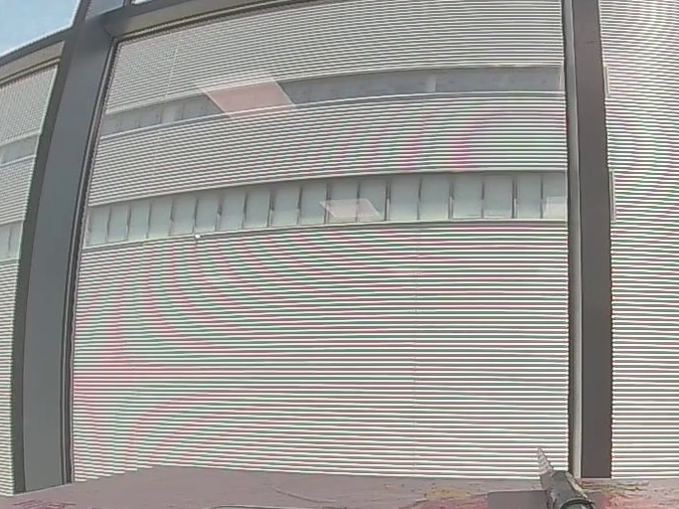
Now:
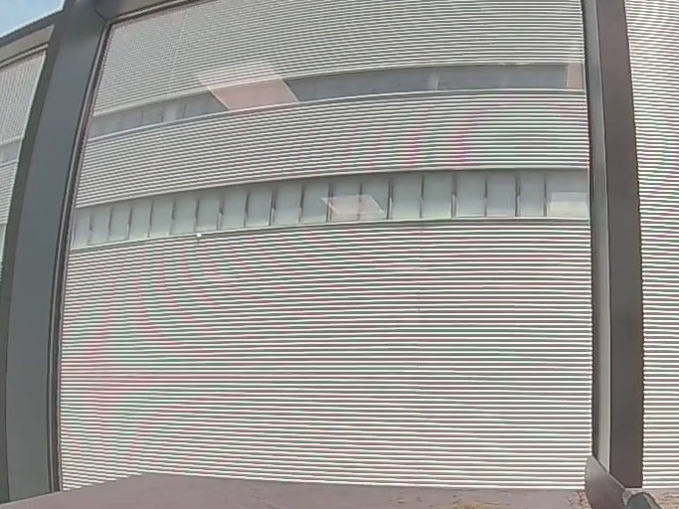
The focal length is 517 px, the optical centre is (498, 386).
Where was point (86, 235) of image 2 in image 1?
[97, 234]
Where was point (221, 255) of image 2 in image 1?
[226, 262]
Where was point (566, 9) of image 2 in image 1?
[553, 21]
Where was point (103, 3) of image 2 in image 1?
[111, 22]
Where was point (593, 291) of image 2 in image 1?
[569, 291]
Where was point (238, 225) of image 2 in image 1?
[241, 225]
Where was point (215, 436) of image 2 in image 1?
[221, 429]
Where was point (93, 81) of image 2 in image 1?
[103, 93]
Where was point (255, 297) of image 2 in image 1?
[259, 301]
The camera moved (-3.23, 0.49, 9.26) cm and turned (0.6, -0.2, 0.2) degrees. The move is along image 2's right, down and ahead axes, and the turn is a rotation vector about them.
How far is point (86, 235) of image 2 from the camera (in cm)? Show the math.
In image 1: (97, 234)
Lens distortion: too large to triangulate
Depth ~ 107.7 cm
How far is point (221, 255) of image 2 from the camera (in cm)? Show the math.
In image 1: (226, 262)
Lens distortion: too large to triangulate
Depth ~ 103.3 cm
